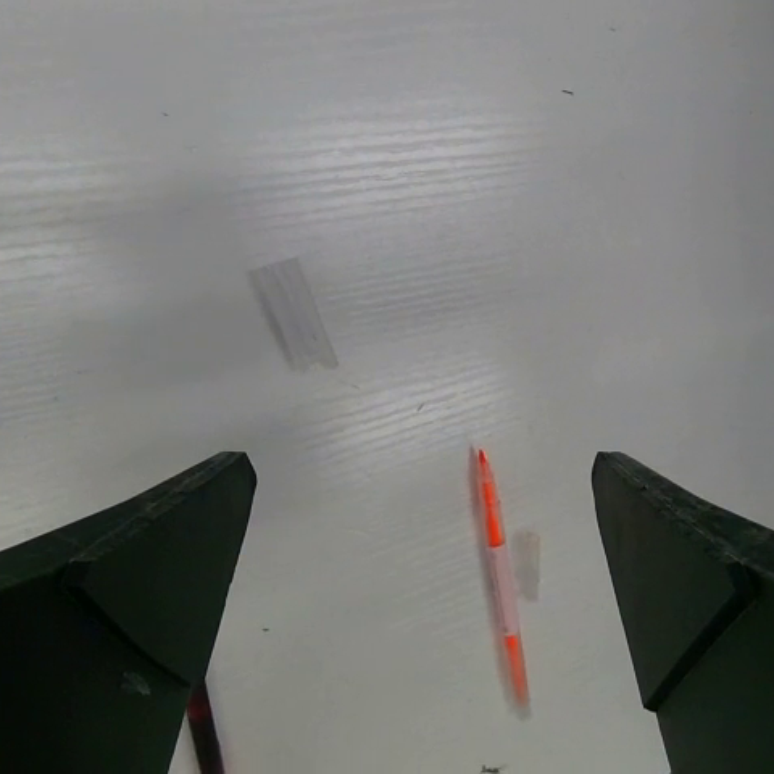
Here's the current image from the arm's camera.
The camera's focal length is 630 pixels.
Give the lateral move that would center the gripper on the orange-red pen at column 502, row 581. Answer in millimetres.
right: 32
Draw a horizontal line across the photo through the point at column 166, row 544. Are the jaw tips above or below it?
above
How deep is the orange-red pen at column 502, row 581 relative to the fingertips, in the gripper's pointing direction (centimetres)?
3
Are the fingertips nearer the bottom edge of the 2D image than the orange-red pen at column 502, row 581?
no
